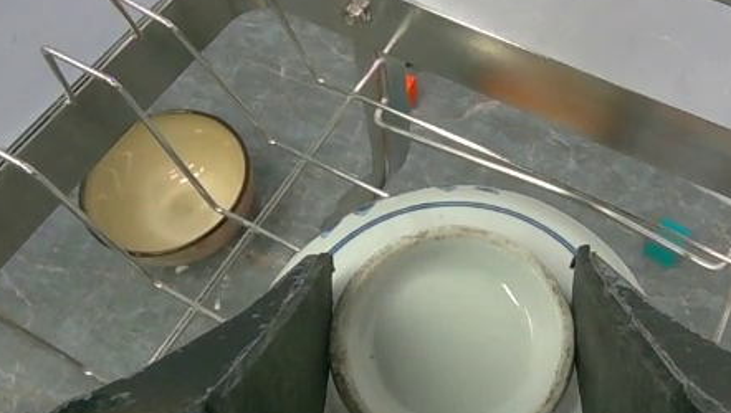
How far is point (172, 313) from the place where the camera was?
1.934ft

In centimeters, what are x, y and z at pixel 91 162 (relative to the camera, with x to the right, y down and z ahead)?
(-8.3, -1.4, 23.4)

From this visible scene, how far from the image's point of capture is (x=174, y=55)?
24.3 centimetres

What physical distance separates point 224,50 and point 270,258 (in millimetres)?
235

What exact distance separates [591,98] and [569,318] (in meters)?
0.097

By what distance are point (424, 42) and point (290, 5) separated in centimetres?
5.2

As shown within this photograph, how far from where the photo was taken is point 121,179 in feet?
1.957

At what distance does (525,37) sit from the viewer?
0.655 metres

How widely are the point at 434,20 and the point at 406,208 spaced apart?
0.265 feet

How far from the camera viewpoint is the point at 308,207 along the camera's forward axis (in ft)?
2.034

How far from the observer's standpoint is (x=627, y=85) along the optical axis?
604 millimetres

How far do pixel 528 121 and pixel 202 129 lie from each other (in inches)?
11.03

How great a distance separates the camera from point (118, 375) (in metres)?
0.570

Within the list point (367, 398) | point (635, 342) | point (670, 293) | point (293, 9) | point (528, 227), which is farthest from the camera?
point (670, 293)

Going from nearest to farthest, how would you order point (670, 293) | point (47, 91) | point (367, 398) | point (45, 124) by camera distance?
point (367, 398), point (45, 124), point (670, 293), point (47, 91)

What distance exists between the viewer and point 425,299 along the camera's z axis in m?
0.147

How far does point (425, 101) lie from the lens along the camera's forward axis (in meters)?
0.659

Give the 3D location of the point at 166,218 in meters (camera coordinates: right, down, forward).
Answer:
(-0.162, 0.010, 0.621)

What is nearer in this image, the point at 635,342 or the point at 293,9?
the point at 635,342

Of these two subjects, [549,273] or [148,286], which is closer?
[549,273]

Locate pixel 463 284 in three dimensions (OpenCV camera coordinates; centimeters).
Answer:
(2.1, 1.6, 14.7)

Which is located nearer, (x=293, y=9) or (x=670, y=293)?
(x=293, y=9)

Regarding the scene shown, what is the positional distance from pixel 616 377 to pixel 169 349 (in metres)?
0.521
